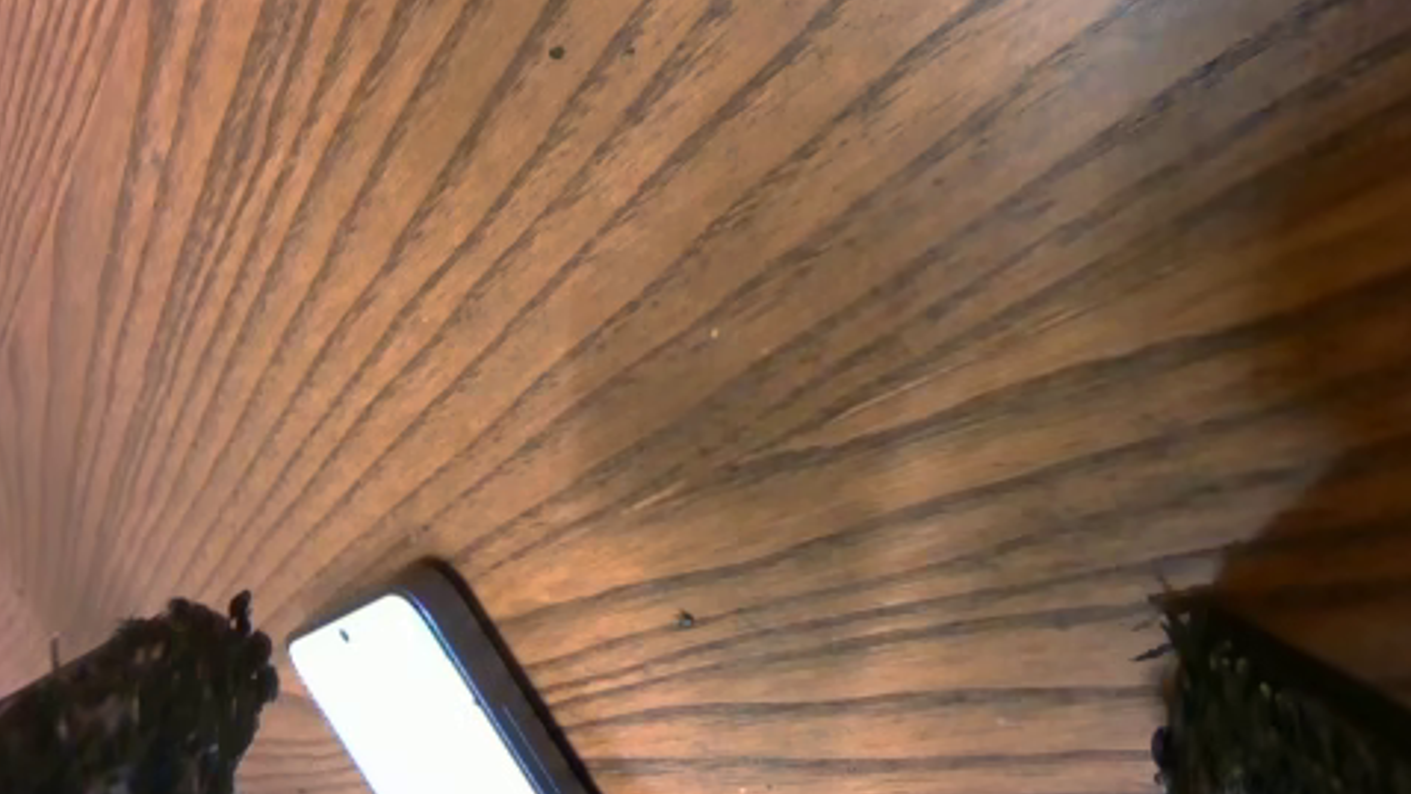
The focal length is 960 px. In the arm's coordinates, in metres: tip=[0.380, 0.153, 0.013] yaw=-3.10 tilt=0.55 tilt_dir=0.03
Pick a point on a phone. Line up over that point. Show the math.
Phone: pixel (405, 668)
Where the gripper would land: (852, 512)
Gap right in the picture: about -0.086 m
Gap up in the picture: about -0.064 m
Picture right, in the arm's axes = (cos(yaw), sin(yaw)) = (cos(-3.10), sin(-3.10)) = (-0.999, -0.042)
Picture up, in the arm's axes = (-sin(yaw), cos(yaw)) = (0.042, -0.999)
Move = gap right * picture right + gap up * picture up = -0.086 * (-0.999, -0.042) + (-0.064) * (0.042, -0.999) = (0.083, 0.068) m
Target = tip + move = (0.380, 0.153) + (0.083, 0.068) = (0.463, 0.221) m
Distance to move = sqrt(0.083^2 + 0.068^2) = 0.107 m
Lined up before the move (within 0.02 m)? 0.107 >= 0.02, so no
